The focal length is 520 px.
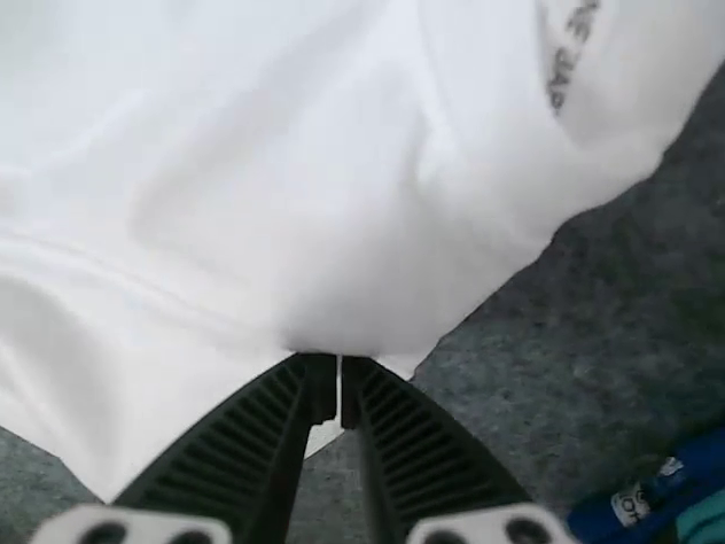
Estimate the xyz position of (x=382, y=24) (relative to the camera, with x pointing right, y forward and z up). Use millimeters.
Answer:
(4, 99, 47)

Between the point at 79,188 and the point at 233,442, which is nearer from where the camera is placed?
the point at 233,442

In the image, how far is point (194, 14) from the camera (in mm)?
103

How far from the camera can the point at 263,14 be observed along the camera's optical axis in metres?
0.101

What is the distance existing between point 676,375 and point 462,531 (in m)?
0.094

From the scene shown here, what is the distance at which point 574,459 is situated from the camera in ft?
0.502

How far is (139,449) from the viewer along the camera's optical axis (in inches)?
5.58

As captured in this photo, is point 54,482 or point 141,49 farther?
point 54,482

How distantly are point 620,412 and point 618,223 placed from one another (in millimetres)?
59

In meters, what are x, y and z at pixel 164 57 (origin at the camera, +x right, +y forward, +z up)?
(-0.040, 0.107, 0.044)

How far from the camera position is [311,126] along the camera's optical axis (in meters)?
0.108

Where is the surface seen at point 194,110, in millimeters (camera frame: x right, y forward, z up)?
(-35, 109, 34)

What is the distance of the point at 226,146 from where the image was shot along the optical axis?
110 mm

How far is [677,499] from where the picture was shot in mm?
139

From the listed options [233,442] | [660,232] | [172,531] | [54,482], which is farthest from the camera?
[54,482]

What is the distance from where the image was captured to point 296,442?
106 millimetres

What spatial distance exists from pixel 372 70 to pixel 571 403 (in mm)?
103

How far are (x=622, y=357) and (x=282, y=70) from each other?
109 millimetres

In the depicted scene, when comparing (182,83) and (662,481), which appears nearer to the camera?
(182,83)

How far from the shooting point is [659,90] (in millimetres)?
83

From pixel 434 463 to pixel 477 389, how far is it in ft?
0.183

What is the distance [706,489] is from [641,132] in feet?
0.337

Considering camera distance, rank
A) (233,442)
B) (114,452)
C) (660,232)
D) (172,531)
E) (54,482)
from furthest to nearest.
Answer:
(54,482), (114,452), (660,232), (233,442), (172,531)
